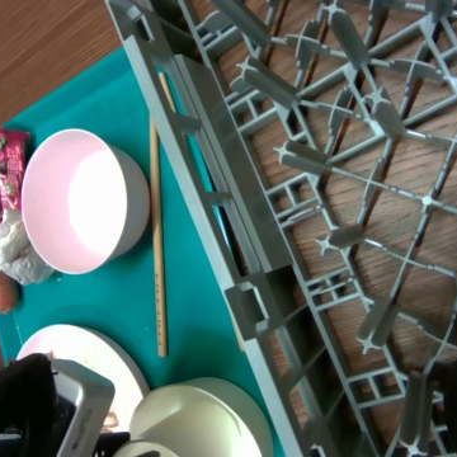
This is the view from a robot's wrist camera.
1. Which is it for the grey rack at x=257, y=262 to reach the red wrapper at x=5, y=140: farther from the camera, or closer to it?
farther
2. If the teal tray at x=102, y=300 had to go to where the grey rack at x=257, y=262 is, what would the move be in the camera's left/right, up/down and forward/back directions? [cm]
right by 14.4; up by 4.8; back by 14.1
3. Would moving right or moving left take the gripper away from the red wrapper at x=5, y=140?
right
